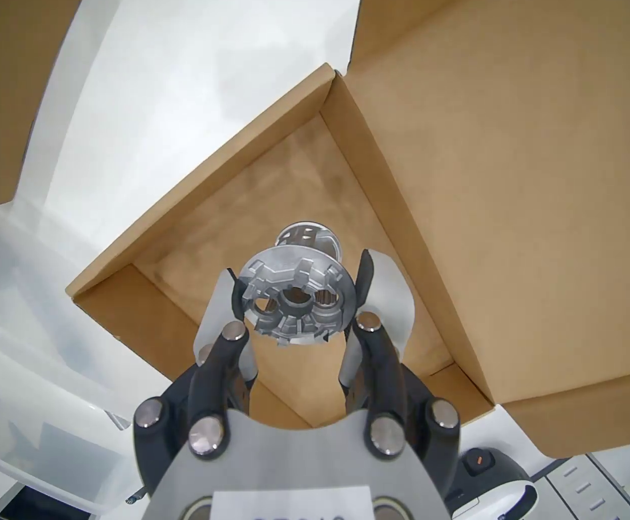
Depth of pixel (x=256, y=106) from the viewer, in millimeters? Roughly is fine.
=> The range from the camera to pixel (x=256, y=106) is 174 mm.
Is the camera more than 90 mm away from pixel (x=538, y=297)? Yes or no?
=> Yes
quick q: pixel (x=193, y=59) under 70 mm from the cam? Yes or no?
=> No
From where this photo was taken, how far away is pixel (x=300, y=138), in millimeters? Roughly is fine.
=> Pixel (x=300, y=138) is at a depth of 182 mm.
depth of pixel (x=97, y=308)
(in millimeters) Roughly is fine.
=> The z-distance from the camera to pixel (x=97, y=308) is 165 mm.
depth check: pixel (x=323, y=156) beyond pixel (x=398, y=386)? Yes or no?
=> Yes
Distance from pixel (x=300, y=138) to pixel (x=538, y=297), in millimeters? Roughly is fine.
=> Measured point to point, pixel (x=538, y=297) and pixel (x=300, y=138) are 199 mm apart.
